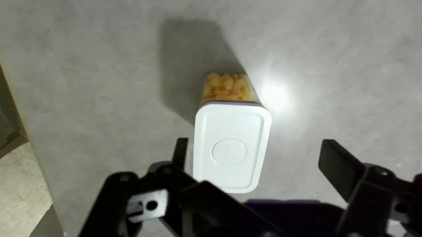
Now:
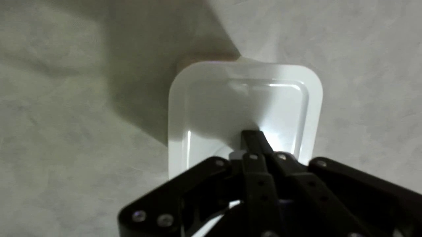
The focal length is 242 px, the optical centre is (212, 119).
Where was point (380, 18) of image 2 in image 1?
[349, 49]
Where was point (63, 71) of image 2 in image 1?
[134, 79]
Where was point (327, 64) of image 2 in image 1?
[307, 79]
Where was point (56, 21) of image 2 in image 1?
[131, 50]
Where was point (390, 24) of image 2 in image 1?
[356, 53]
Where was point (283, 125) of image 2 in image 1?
[251, 131]
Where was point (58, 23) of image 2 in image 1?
[132, 51]
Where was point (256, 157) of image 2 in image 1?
on the gripper
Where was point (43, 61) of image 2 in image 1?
[123, 72]
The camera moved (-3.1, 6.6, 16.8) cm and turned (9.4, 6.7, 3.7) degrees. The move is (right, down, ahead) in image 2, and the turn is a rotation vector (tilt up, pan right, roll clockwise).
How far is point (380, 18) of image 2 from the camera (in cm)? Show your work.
Same point in image 1: (349, 49)
Lens distortion: small
Corrected for the turn = (349, 49) rotated by (-9.4, -6.7, -3.7) degrees = (307, 86)
Shift in x = 307 - 380 = -73 px
Pixels from centre = 307 - 212 = 95 px
Depth = (focal length · move right - pixels from centre · move ahead) / shift = (242 · (-3.1) - 95 · 16.8) / (-73) = (-750.2 - 1596) / (-73) = -2346.2 / (-73) = 32.1 cm
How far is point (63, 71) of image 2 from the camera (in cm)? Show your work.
Same point in image 1: (134, 79)
Lens distortion: small
Corrected for the turn = (134, 79) rotated by (-9.4, -6.7, -3.7) degrees = (101, 124)
Shift in y = 124 - 71 = 53 px
Pixels from centre = 124 - 119 = 5 px
Depth = (focal length · move down - pixels from centre · move ahead) / shift = (242 · 6.6 - 5 · 16.8) / 53 = (1597.2 - 84) / 53 = 1513.2 / 53 = 28.6 cm
